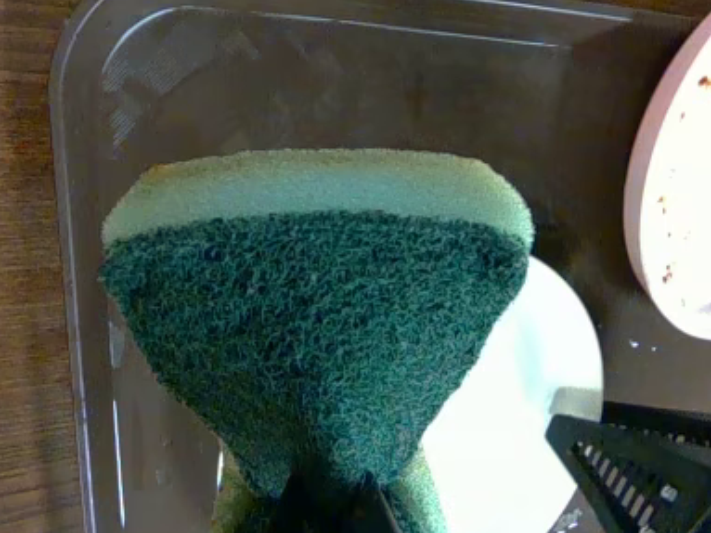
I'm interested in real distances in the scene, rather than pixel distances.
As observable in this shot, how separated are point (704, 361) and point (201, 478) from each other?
0.953ft

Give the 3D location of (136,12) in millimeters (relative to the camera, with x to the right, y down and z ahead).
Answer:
(-72, -83, 197)

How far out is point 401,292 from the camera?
0.238 feet

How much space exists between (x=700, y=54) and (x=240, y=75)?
0.610 feet

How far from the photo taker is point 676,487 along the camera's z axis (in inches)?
9.40

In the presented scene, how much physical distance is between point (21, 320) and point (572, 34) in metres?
0.246

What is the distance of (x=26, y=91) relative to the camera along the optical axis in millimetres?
193

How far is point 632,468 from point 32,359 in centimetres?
24.4

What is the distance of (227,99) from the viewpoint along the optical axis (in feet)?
0.708

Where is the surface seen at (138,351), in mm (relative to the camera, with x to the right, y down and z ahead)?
(-83, 33, 225)

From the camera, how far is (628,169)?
27.9 centimetres

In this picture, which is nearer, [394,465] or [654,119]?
[394,465]

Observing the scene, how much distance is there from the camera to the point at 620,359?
32.6 cm

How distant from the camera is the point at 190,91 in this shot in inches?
8.29

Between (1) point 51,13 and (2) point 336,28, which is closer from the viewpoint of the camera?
(1) point 51,13

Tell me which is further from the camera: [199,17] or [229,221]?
[199,17]

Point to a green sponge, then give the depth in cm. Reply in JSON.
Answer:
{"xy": [320, 309], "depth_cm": 7.2}

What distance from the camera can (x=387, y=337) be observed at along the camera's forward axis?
7.5cm
